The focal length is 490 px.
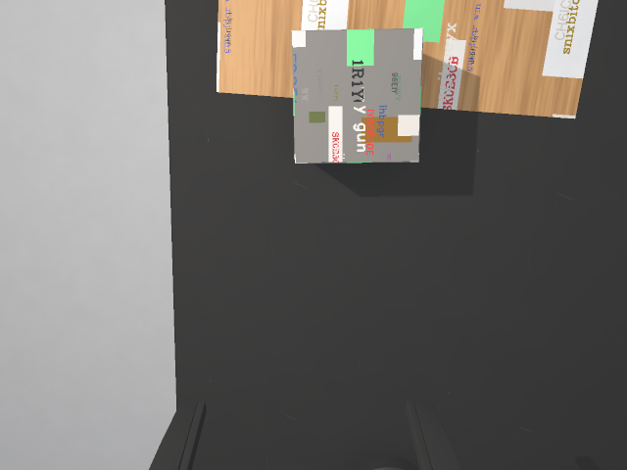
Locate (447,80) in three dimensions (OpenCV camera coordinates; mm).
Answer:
(117, -135, 424)

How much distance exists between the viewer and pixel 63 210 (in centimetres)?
120.6

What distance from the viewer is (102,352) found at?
1296mm

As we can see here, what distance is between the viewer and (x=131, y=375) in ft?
4.299

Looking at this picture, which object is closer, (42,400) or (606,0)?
(606,0)

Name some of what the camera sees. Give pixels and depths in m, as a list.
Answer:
- box (357, 95): 0.346 m

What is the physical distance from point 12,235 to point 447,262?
3.837 feet

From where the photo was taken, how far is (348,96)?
347 mm

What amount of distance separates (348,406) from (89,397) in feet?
3.555

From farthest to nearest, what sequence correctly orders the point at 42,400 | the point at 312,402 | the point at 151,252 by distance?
the point at 42,400
the point at 151,252
the point at 312,402

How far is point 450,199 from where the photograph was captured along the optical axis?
1.474ft

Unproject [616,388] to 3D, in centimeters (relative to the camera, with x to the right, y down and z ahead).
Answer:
(30.6, 15.5, 49.1)

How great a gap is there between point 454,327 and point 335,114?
0.252 metres

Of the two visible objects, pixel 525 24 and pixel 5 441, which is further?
pixel 5 441

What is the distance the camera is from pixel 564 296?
46.9 centimetres

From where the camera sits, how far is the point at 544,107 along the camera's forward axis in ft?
1.403

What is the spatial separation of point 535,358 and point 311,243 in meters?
0.253

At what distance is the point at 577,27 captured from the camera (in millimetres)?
412
